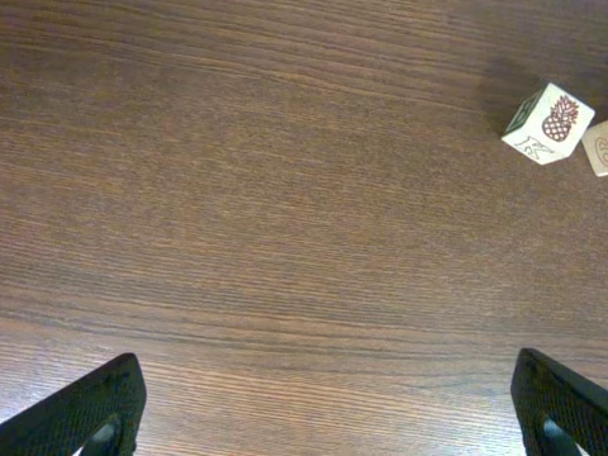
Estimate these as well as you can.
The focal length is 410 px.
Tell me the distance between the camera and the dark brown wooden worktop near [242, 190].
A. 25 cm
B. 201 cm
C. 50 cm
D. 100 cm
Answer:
A
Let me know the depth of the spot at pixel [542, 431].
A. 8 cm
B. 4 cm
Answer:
A
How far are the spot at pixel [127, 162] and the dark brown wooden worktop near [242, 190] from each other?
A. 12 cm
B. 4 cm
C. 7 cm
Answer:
C
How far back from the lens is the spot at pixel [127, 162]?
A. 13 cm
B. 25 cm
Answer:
B
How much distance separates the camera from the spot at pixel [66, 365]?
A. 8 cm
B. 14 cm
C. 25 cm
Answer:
C
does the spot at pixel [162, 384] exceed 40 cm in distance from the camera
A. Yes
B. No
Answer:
B
